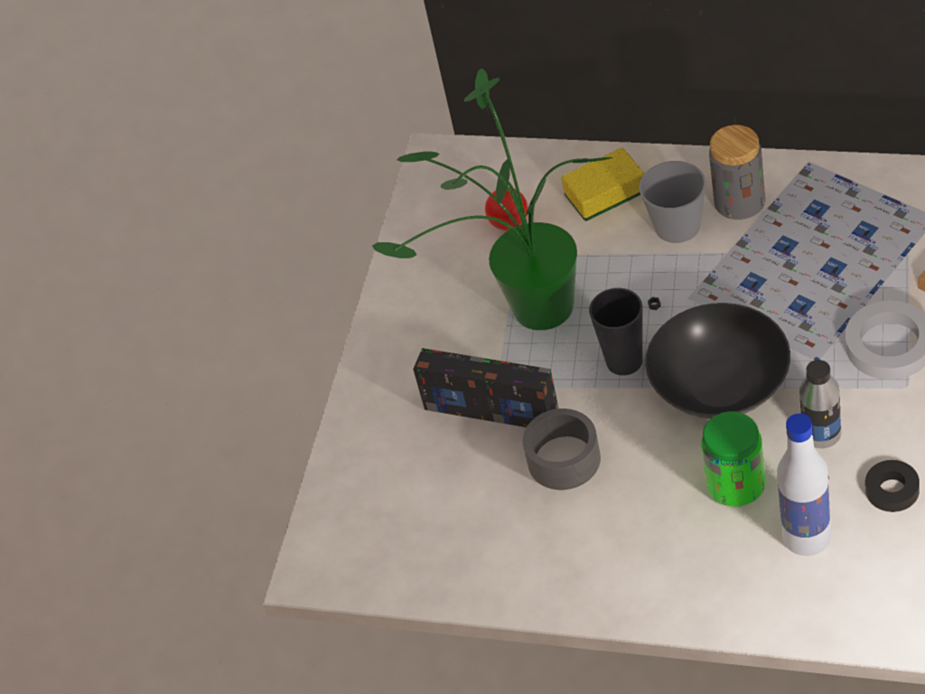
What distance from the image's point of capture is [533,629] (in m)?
2.70

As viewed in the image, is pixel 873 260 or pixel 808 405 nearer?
pixel 808 405

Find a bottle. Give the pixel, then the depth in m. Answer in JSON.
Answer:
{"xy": [803, 491], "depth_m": 2.602}

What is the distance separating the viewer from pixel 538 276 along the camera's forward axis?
292.3cm

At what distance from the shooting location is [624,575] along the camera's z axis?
273.3 centimetres

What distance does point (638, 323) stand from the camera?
9.371 feet

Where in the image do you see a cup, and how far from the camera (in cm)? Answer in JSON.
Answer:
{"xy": [674, 200], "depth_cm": 309.1}

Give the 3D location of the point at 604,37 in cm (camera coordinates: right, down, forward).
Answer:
(21.5, -46.7, 332.2)

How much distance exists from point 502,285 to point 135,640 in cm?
127.0

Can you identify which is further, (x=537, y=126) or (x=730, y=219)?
(x=537, y=126)

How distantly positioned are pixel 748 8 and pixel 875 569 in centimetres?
93.8

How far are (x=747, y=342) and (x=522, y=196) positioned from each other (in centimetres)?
40.9

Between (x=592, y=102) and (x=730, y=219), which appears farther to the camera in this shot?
(x=592, y=102)

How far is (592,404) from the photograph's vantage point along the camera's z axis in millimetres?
2910

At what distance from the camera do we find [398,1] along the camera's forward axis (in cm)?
482.3

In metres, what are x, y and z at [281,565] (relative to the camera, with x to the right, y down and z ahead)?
(-0.233, 0.280, 2.826)

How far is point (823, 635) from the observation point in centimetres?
263.3

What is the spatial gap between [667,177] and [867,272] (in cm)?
30.9

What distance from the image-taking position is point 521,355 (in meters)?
2.98
